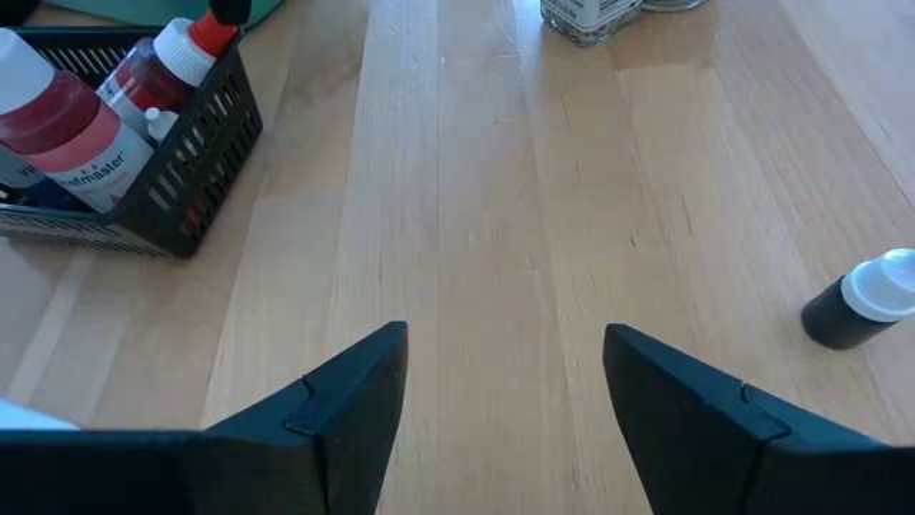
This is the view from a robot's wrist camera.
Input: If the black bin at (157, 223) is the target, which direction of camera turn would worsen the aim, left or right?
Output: right
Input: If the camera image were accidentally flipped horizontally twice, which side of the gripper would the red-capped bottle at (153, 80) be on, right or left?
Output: left
